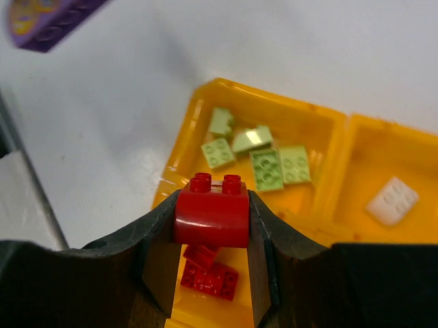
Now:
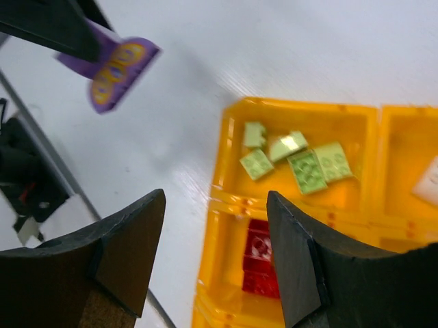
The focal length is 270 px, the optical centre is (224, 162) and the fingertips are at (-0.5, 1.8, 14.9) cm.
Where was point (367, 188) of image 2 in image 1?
[322, 195]
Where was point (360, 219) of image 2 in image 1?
[309, 224]
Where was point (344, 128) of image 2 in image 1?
[311, 132]
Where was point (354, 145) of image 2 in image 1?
[317, 153]
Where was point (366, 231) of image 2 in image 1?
[312, 237]
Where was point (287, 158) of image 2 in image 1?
[249, 152]
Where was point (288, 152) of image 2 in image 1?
[251, 146]
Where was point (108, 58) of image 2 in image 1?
out of view
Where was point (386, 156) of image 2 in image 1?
[345, 166]
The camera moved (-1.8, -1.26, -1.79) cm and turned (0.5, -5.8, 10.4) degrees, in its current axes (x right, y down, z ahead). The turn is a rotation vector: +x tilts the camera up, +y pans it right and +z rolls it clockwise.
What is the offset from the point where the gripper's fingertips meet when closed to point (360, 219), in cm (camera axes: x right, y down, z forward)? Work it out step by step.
In image 1: (309, 224)
Lens distortion: small
Corrected for the turn = (309, 224) rotated by (-0.5, 5.8, -10.4) degrees = (351, 209)
Parallax in y = 209 - 219 = -10 px
Pixels from centre = 209 - 162 = 47 px
Depth = (focal length × move down - pixels from centre × move ahead) / parallax = (270 × (-1.26) - 47 × (-1.79)) / (-10) = (-340.2 - (-84.13)) / (-10) = -256.07 / (-10) = 25.6 cm
Right of the camera = (x - centre x) × depth / focal length = (360 - 224) × 25.6 / 270 = 12.9 cm
Down from the camera = (y - centre y) × depth / focal length = (219 - 162) × 25.6 / 270 = 5.4 cm
From the fingertips = (right, down, depth) - fingertips = (12.9, 5.4, 25.6) - (-0.5, 1.8, 14.9) = (13.4, 3.6, 10.7) cm
If I closed now, would that point be between the fingertips? no
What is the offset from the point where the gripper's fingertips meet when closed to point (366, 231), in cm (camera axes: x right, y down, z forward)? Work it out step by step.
In image 1: (312, 237)
Lens distortion: small
Corrected for the turn = (312, 237) rotated by (-0.5, 5.8, -10.4) degrees = (357, 222)
Parallax in x = 357 - 366 = -9 px, too small to triangulate
Depth ≈ 25.5 cm
Right of the camera ≈ 13.6 cm
Down from the camera ≈ 6.6 cm
From the fingertips = (right, down, depth) - fingertips = (13.6, 6.6, 25.5) - (-0.5, 1.8, 14.9) = (14.1, 4.8, 10.6) cm
If I closed now, would that point be between the fingertips? no
